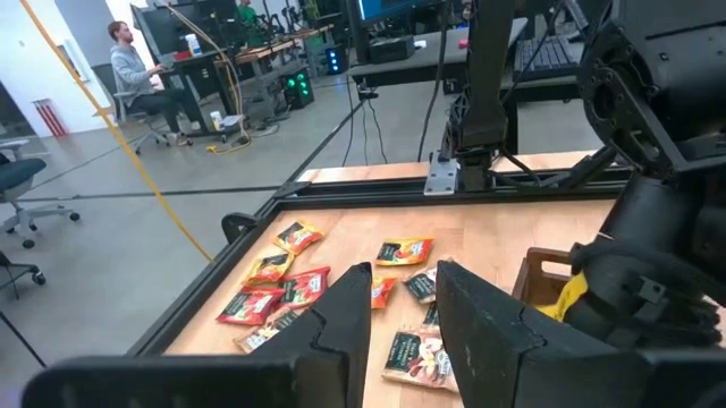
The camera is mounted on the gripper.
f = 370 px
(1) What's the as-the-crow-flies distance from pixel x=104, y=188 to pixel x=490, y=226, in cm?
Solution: 421.2 centimetres
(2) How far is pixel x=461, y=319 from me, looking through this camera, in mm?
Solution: 82 millimetres
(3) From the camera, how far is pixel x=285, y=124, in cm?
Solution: 443.1 centimetres
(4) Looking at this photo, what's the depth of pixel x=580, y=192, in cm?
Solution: 54.5 centimetres
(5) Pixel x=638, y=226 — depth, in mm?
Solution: 193 millimetres
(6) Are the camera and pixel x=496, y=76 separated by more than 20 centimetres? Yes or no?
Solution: yes
